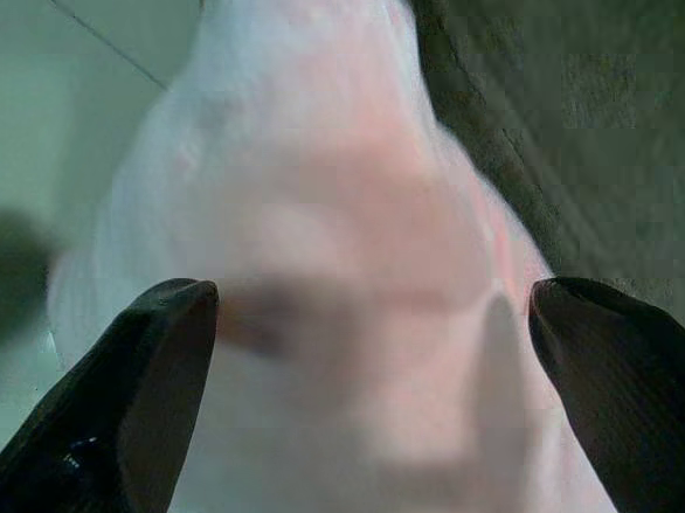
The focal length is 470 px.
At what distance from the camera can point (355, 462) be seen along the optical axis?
4.52 inches

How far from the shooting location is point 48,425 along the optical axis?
6.0 cm

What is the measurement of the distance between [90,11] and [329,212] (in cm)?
46.6

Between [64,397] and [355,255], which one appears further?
[355,255]

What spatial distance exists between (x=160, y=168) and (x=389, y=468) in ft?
0.30

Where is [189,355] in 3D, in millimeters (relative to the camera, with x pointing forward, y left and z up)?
(90, 29, -19)

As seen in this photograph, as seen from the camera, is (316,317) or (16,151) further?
(16,151)

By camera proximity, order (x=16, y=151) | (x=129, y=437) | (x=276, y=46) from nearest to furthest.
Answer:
(x=129, y=437), (x=276, y=46), (x=16, y=151)

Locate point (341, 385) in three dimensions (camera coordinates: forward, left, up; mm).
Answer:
(111, 0, -30)

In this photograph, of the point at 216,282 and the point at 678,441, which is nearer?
the point at 678,441

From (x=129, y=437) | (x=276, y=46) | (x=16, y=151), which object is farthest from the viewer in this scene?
(x=16, y=151)

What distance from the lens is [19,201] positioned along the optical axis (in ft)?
1.28

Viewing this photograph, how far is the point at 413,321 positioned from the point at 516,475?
0.165 feet

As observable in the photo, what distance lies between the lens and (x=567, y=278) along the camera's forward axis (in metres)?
0.10

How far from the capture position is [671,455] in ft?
0.22

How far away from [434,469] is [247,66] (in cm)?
10.2

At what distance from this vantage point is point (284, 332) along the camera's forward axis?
0.355 feet

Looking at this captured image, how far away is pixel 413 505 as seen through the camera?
4.63 inches

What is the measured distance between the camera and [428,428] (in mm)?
114

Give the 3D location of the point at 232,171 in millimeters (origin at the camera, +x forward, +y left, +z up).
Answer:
(106, 24, 19)

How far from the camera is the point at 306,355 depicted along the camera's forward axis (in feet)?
0.36
